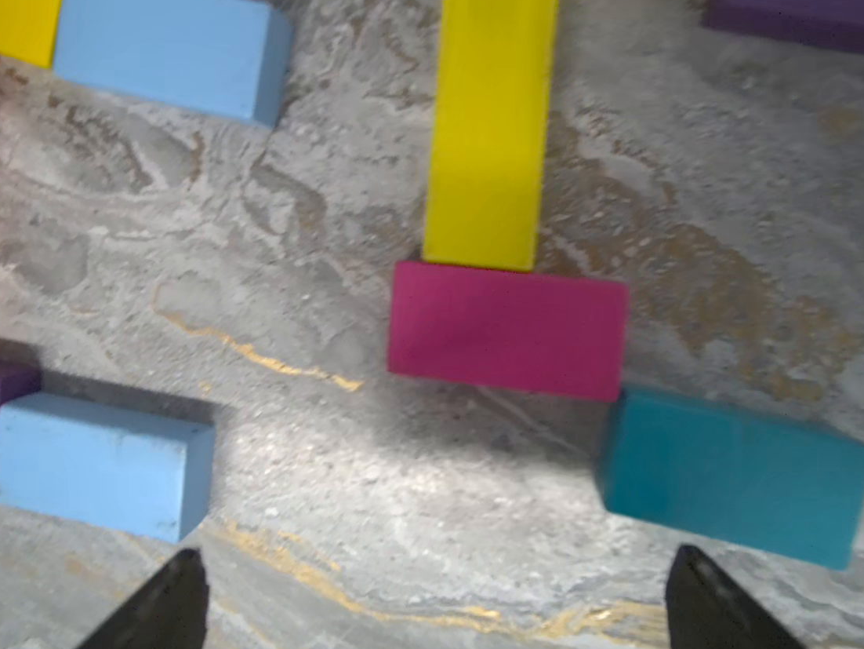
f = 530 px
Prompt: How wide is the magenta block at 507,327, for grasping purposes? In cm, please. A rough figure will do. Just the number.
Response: 3

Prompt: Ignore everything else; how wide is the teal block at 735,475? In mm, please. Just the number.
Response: 31

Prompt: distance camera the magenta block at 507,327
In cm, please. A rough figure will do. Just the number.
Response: 14

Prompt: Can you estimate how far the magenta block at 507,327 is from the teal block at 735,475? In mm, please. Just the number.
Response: 66

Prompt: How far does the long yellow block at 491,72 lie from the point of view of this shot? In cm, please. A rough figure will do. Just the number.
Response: 13

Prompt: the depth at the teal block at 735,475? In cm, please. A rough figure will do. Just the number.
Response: 13

